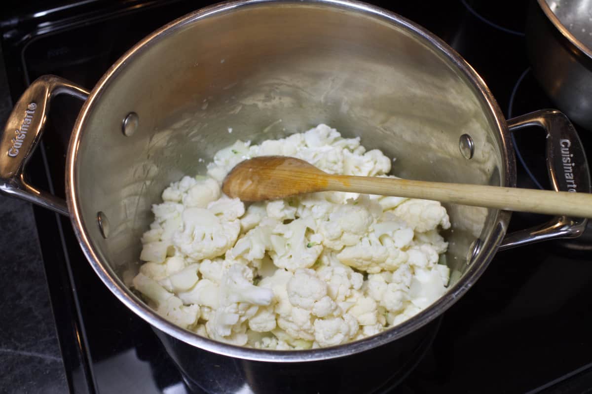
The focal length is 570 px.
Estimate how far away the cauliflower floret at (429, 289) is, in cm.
31.2
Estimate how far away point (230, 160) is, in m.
0.386
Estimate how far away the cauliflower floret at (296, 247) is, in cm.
32.2
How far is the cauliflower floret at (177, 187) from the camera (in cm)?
36.3
